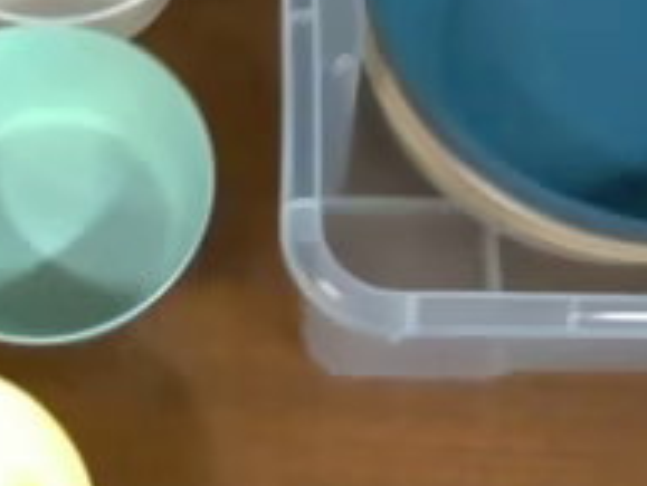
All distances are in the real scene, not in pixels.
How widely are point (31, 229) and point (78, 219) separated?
1.8 cm

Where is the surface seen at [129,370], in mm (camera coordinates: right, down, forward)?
(-73, 48, 400)

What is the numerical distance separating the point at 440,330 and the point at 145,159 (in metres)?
0.18

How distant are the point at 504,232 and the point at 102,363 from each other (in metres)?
0.16

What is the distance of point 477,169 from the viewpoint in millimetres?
366

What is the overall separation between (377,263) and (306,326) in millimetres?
41

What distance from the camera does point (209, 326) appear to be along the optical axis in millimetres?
409

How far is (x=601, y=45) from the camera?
44.1 centimetres

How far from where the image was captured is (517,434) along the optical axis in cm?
40.7

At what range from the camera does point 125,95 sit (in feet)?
1.35

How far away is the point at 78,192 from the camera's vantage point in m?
0.42

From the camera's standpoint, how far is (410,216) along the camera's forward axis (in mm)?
431

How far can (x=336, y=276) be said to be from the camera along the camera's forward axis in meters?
0.28

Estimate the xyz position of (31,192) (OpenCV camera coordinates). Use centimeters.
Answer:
(-11.4, -1.9, 41.9)

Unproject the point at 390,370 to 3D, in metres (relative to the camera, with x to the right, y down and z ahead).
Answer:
(0.024, 0.048, 0.408)

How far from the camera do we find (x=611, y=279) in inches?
16.95
